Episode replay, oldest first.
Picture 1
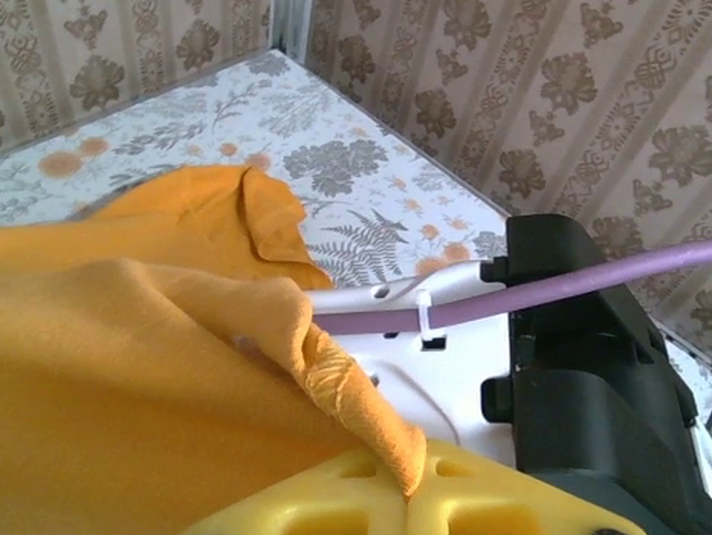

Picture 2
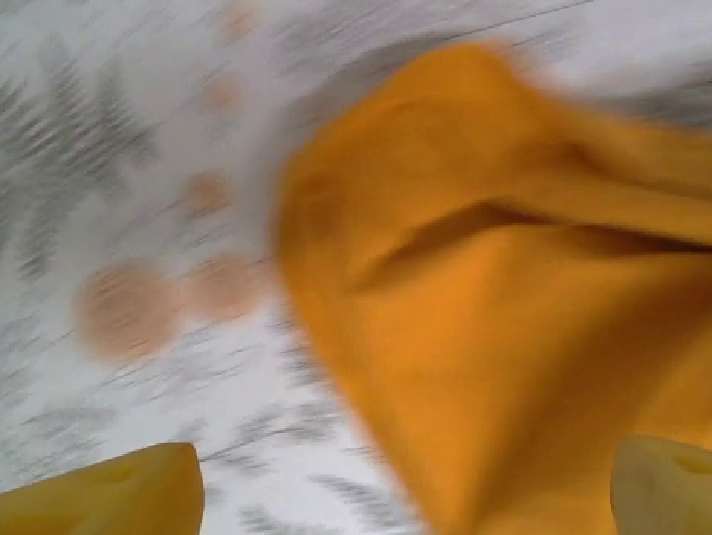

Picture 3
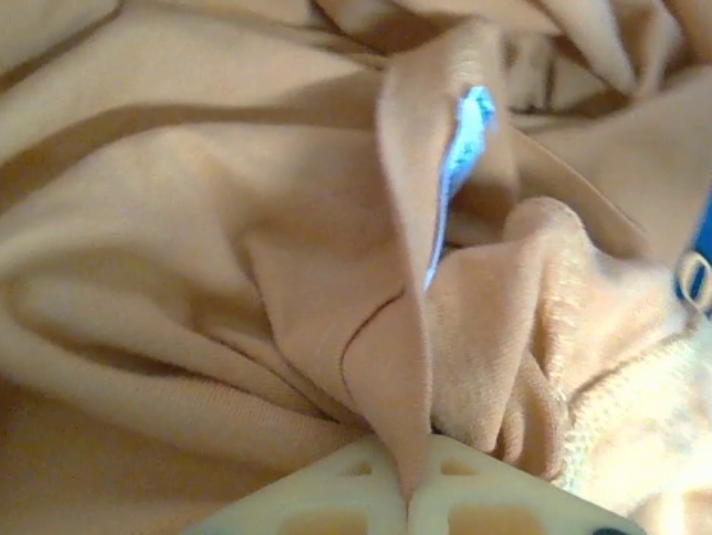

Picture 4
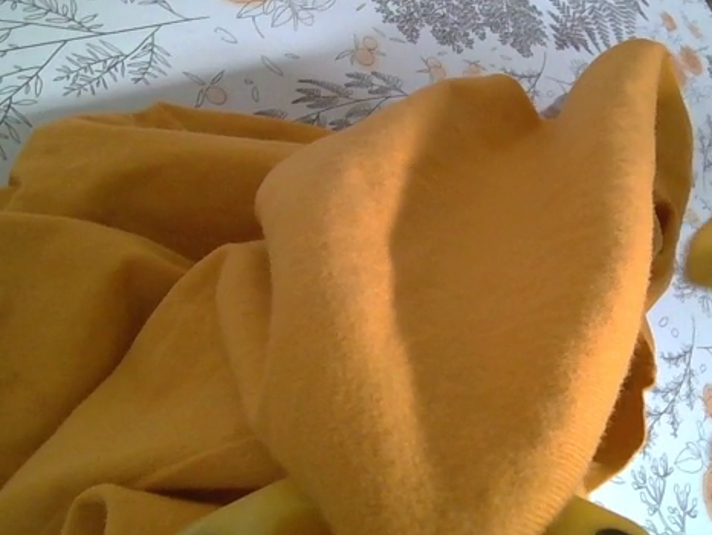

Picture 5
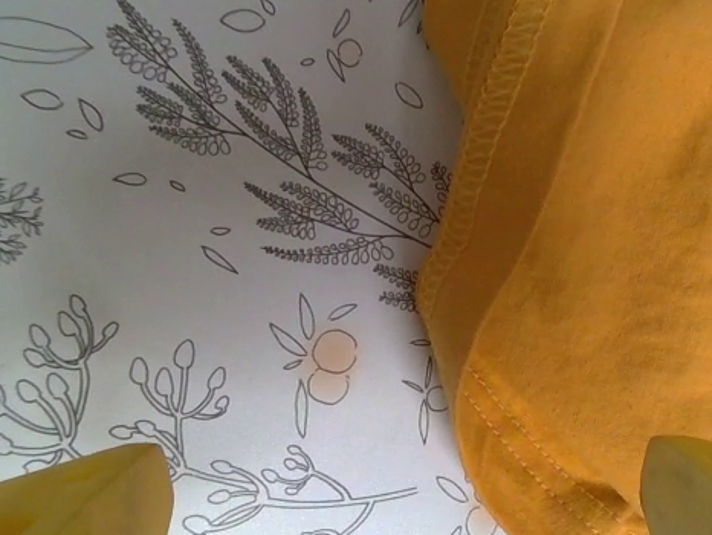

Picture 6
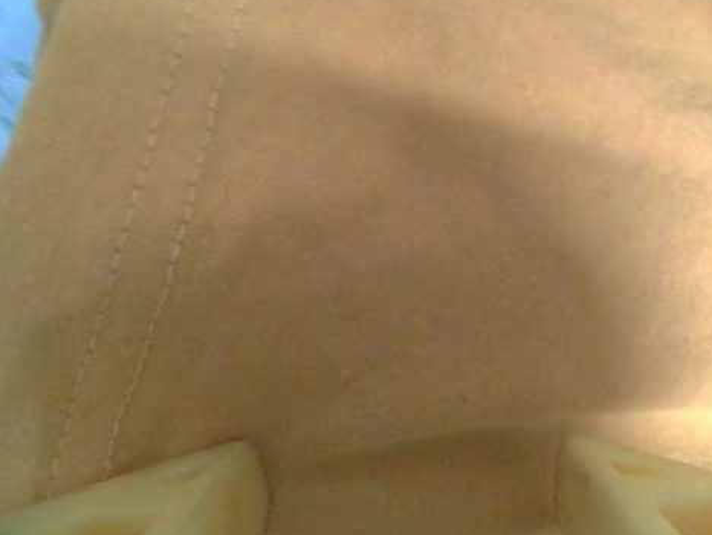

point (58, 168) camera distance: 9 centimeters
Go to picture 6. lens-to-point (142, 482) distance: 8 centimeters
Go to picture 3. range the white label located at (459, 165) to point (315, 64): 5 centimeters
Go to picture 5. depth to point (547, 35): 12 centimeters
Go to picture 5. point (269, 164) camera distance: 13 centimeters
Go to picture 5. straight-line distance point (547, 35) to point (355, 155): 5 centimeters
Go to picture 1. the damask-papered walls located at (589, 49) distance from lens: 59 centimeters
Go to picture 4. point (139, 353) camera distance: 17 centimeters
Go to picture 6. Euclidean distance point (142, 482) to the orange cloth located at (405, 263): 5 centimeters
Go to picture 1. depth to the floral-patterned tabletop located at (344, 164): 71 centimeters
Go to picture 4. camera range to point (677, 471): 33 centimeters
